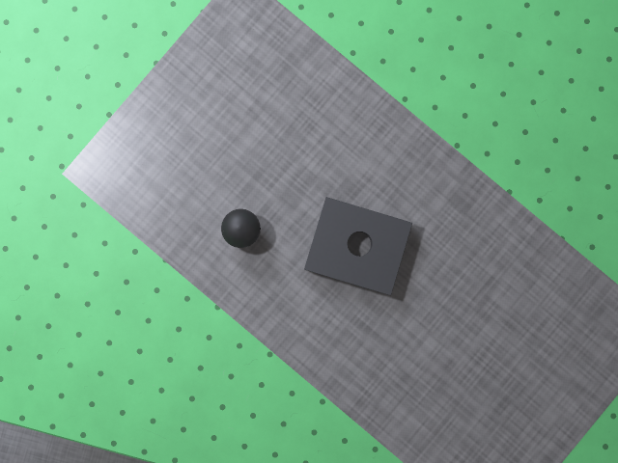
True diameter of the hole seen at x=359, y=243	26 millimetres
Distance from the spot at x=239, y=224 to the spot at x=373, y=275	144 millimetres
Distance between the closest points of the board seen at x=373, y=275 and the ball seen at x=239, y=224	53 millimetres
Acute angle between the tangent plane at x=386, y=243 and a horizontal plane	0°
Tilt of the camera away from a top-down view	2°
